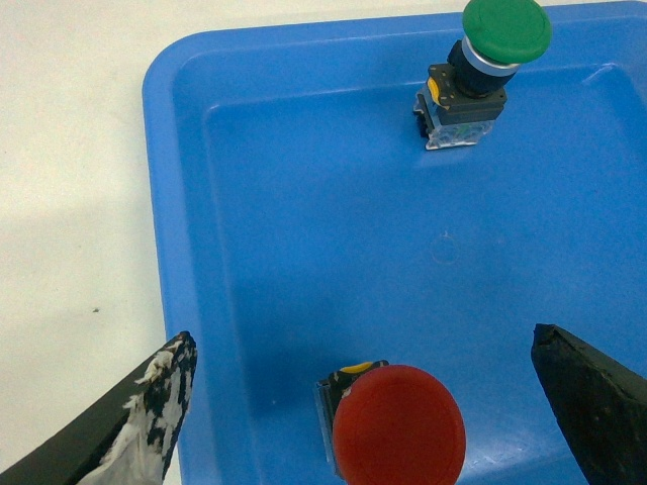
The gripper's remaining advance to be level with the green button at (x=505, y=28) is 119 mm.
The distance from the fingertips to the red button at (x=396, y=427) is 29 mm.
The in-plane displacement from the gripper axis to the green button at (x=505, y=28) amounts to 65 mm right and 67 mm up.
